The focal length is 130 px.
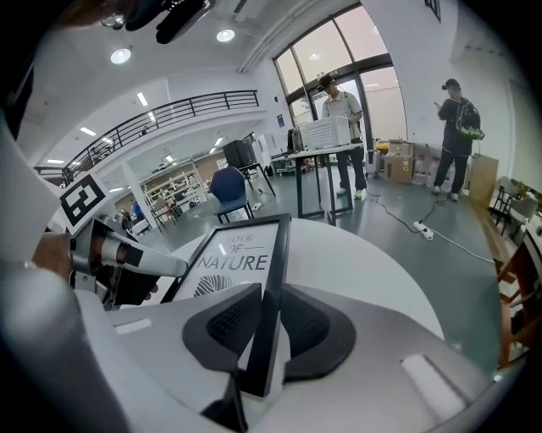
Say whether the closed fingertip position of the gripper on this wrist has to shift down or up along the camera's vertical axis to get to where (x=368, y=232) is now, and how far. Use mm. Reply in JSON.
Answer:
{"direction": "down", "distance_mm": 71}

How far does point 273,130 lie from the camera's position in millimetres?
4554

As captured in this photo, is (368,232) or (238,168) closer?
(368,232)

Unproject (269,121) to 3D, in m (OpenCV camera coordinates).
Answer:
(0.013, -3.929, 4.394)

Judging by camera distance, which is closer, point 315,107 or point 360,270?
point 360,270

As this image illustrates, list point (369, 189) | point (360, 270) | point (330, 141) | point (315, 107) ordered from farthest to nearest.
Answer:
point (315, 107)
point (369, 189)
point (330, 141)
point (360, 270)

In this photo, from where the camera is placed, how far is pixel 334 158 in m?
3.514

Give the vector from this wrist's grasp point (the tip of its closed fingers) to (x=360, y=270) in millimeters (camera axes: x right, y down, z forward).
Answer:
(128, 15, 36)

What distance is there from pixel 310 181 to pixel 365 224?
6.484 ft

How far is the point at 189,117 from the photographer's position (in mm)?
3189

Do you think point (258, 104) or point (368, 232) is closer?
point (368, 232)

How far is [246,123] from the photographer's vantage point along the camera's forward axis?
15.569ft

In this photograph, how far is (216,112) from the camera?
3.389 meters

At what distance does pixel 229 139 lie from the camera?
4.943 metres

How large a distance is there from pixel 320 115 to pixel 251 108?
258.2cm

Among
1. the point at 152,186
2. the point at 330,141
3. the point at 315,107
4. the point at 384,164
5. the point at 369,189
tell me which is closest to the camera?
the point at 330,141

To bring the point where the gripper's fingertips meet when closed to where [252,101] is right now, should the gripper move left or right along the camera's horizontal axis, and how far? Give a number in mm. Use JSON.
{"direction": "left", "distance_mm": 654}

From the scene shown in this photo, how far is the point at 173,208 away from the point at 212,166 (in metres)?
2.391

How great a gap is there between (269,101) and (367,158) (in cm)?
417.8

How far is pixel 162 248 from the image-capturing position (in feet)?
6.820

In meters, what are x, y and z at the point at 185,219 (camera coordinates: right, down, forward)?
(-2.328, 0.005, 3.207)

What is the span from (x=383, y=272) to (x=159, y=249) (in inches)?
122.79

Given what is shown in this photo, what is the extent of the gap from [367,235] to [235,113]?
16.936 feet

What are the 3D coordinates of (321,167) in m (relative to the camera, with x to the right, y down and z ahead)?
(1.747, -1.760, 3.956)

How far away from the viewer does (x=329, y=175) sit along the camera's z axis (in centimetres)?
100.7

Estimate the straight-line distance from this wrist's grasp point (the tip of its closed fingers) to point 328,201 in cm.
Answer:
190.6

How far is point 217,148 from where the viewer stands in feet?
15.836
